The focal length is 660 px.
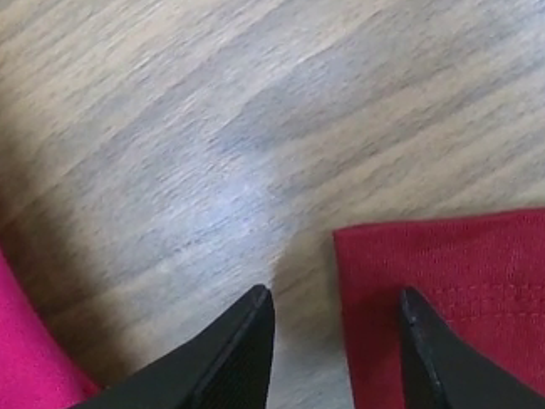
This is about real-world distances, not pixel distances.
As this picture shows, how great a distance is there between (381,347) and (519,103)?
0.213ft

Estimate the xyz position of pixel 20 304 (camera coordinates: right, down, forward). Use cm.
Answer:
(-5.3, 2.1, 14.8)

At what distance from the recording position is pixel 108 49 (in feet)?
0.506

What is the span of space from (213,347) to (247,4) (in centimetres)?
7.7

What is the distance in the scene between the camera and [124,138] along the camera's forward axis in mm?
157

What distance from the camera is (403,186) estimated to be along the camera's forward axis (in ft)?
0.482

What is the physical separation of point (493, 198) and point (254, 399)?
6.9cm

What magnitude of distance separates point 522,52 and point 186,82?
0.074 metres

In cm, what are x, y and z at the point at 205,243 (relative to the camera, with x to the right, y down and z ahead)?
(-1.5, 0.9, 15.9)

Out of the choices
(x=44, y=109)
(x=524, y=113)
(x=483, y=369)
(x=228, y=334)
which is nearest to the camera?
(x=483, y=369)

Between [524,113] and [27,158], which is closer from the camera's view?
[524,113]

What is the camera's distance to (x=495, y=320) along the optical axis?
5.74 inches

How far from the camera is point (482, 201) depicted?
0.472ft

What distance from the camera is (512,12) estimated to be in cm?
13.5

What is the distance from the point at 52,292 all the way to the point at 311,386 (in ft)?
0.221

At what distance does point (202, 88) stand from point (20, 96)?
0.141 feet

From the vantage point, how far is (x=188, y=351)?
10.6 centimetres

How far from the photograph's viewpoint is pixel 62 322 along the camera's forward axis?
170mm

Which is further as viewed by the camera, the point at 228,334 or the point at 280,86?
the point at 280,86

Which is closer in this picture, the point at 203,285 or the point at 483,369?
the point at 483,369

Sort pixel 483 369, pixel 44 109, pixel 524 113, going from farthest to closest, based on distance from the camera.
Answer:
pixel 44 109 → pixel 524 113 → pixel 483 369

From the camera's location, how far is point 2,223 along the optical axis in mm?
167

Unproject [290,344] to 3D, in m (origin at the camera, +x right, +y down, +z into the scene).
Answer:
(0.005, 0.034, 0.159)
